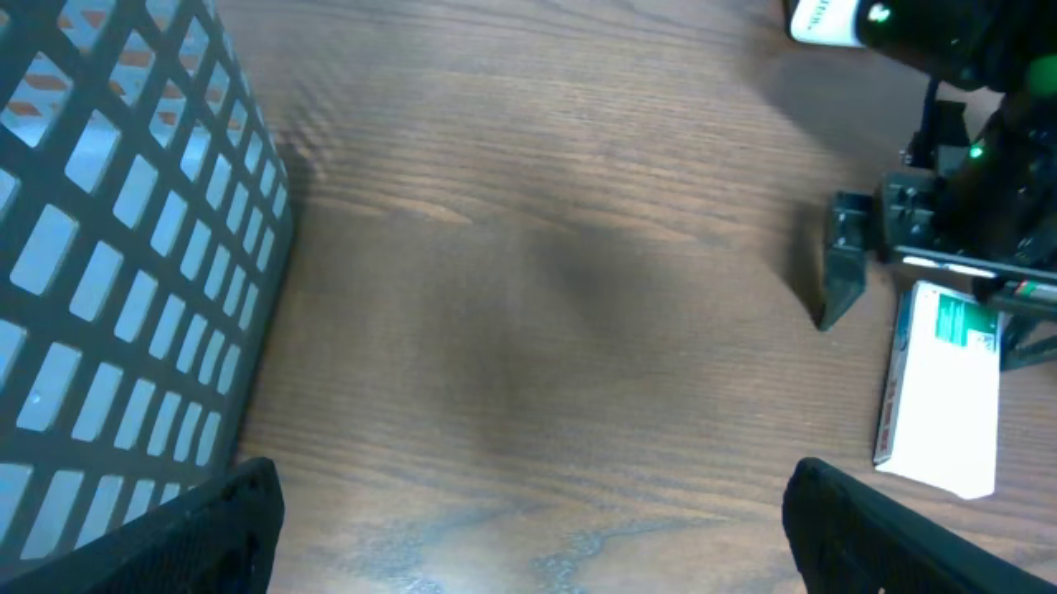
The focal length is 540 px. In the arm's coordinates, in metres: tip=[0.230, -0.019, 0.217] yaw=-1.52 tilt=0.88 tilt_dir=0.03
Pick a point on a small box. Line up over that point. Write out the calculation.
Small box: at (937, 429)
Where the gripper would land: (514, 523)
Gap right in the picture ~ 0.242 m
Gap up in the picture ~ 0.051 m
Picture right, in the arm's axes = (cos(yaw), sin(yaw)) = (cos(-1.52), sin(-1.52)) = (0.051, -0.999)
Picture up, in the arm's axes = (-sin(yaw), cos(yaw)) = (0.999, 0.051)
Move = gap right * picture right + gap up * picture up = 0.242 * (0.051, -0.999) + 0.051 * (0.999, 0.051) = (0.063, -0.239) m
Goal = tip + move = (0.230, -0.019) + (0.063, -0.239) = (0.293, -0.258) m
Length of the move = sqrt(0.063**2 + (-0.239)**2) = 0.247 m
Lined up already (within 0.02 m)? 0.247 >= 0.02, so no
